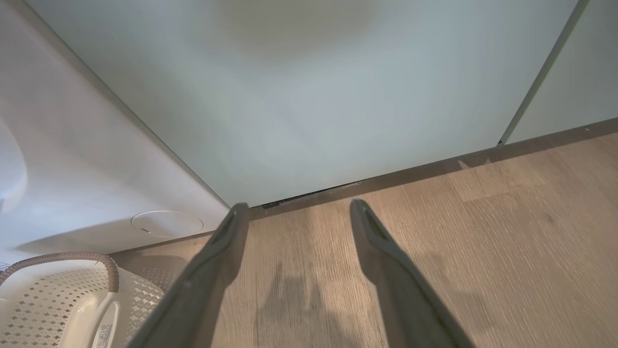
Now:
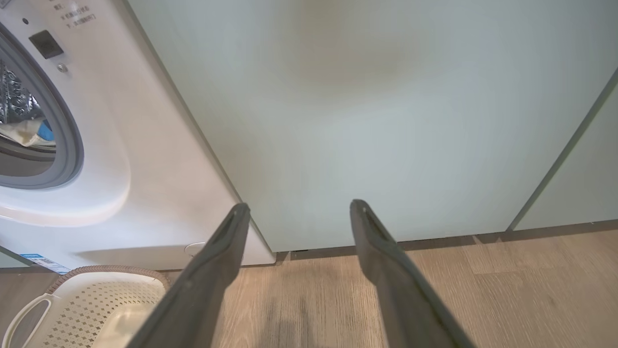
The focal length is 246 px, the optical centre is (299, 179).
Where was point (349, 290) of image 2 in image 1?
[328, 239]
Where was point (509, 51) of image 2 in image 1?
out of view
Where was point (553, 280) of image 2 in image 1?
[549, 196]
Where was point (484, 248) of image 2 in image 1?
[472, 173]
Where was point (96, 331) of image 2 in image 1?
[61, 327]
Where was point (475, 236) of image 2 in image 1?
[461, 160]
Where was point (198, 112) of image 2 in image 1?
[40, 15]
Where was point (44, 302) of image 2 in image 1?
out of view
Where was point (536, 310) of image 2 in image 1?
[533, 230]
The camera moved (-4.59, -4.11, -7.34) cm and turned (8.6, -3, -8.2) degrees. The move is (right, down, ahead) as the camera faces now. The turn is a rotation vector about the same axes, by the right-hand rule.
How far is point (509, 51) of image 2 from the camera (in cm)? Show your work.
Same point in image 1: out of view, so can't triangulate
Depth: about 20.0 cm
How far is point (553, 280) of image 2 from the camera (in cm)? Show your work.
Same point in image 1: (549, 196)
Lens distortion: too large to triangulate
Depth: about 42.5 cm
